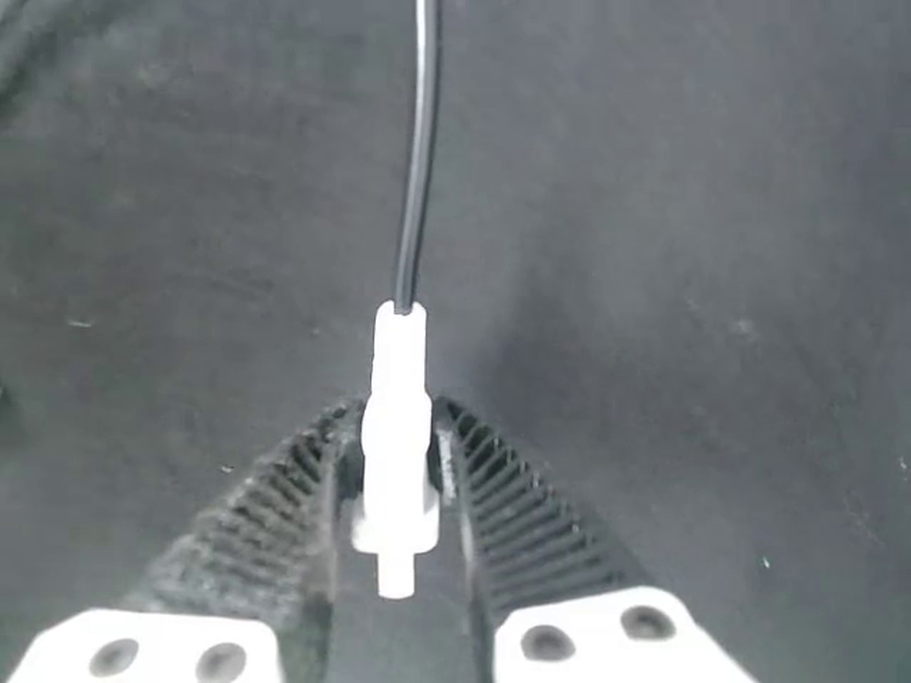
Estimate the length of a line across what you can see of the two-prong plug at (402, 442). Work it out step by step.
True size ≈ 5.6 cm
Edge pixels: (390, 598), (413, 303)
Size in pixels = √((413 − 390)² + (598 − 303)²) = 296 px
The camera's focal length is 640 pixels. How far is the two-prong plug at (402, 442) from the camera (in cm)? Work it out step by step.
Depth = focal length × true size ÷ size in pixels = 640 × 5.6 ÷ 296 = 12.1 cm
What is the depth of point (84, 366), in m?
0.16
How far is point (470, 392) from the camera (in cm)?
15.8
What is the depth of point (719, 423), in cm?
15.9
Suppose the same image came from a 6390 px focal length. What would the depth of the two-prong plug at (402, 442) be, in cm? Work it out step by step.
Depth = focal length × true size ÷ size in pixels = 6390 × 5.6 ÷ 296 = 120.9 cm
